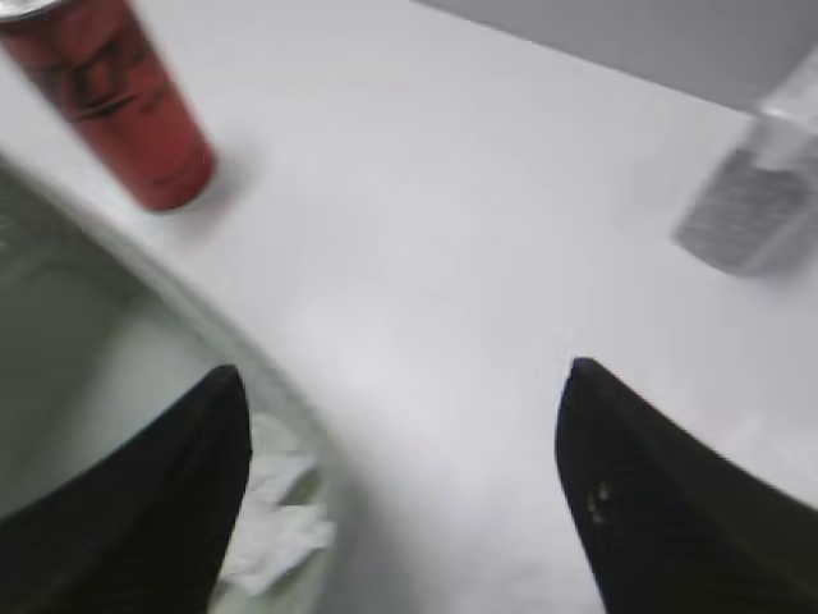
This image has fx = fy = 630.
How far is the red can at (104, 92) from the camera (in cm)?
25.9
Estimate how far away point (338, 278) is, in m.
0.33
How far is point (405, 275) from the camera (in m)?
0.32
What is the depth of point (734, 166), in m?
0.26
